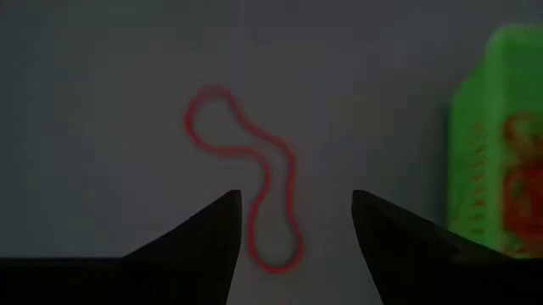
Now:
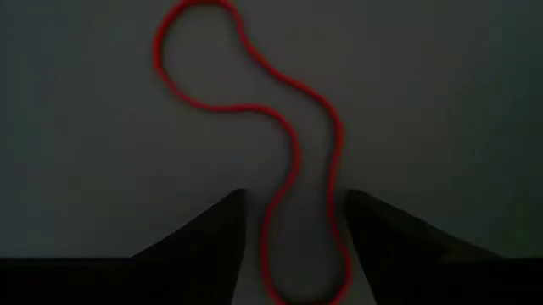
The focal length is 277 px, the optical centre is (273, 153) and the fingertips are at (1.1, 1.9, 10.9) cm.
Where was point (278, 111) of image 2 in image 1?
[257, 150]
